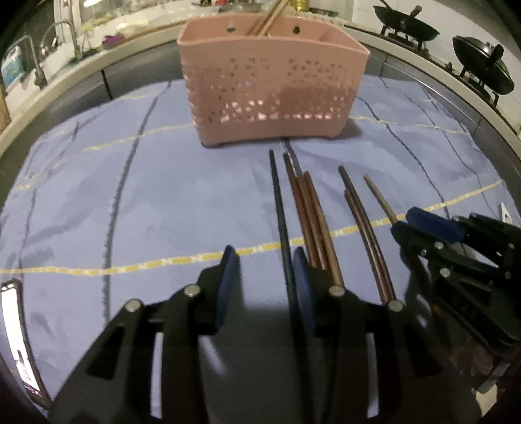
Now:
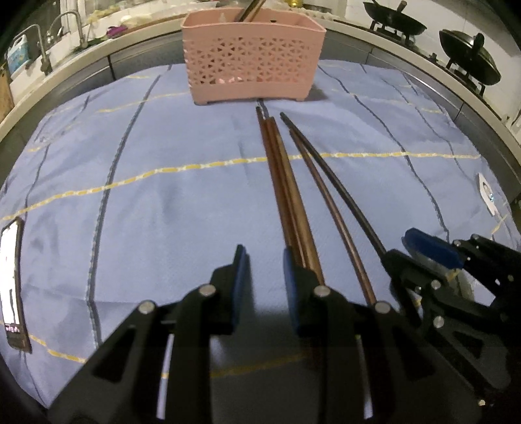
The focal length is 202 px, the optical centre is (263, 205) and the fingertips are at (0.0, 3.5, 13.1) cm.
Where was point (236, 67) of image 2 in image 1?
[253, 98]
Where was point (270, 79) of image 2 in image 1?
[297, 114]
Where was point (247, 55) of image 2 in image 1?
[268, 82]
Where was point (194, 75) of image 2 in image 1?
[199, 111]
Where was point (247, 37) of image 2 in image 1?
[267, 58]
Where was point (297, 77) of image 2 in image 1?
[332, 110]
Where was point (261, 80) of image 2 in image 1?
[286, 115]
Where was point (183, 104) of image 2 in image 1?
[186, 143]
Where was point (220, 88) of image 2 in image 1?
[234, 126]
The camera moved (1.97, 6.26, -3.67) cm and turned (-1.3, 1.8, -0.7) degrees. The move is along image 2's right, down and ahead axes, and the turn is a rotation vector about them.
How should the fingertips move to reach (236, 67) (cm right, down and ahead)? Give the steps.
Same point in image 1: (253, 98)
Lens distortion: too large to triangulate
Depth ≈ 18.6 cm
Right of the camera ≈ -3.0 cm
Down from the camera ≈ -15.5 cm
From the fingertips = (right, down, depth) - fingertips = (-3.0, -15.5, 18.6) - (0.0, 3.5, 13.1) = (-3.0, -19.0, 5.5) cm
Between the fingers? no
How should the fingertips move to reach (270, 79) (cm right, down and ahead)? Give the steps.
Same point in image 1: (297, 114)
Lens distortion: too large to triangulate
Depth ≈ 20.8 cm
Right of the camera ≈ 0.8 cm
Down from the camera ≈ -15.1 cm
From the fingertips = (right, down, depth) - fingertips = (0.8, -15.1, 20.8) - (0.0, 3.5, 13.1) = (0.8, -18.6, 7.7) cm
Between the fingers? no
